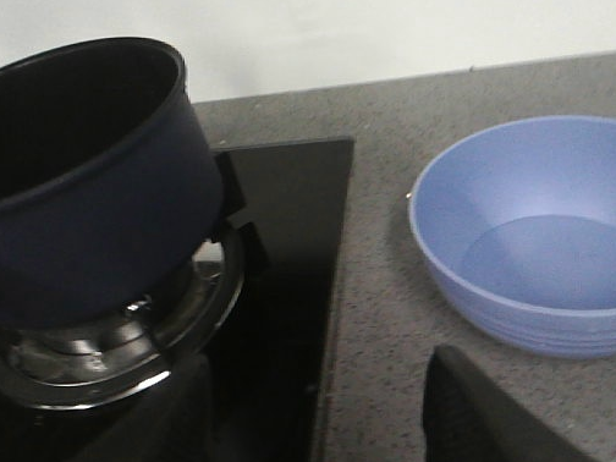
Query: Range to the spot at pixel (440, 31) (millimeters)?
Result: It's roughly 547 millimeters from the lens.
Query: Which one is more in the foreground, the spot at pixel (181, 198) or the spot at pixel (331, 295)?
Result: It's the spot at pixel (181, 198).
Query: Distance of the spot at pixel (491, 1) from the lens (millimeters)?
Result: 526 millimeters.
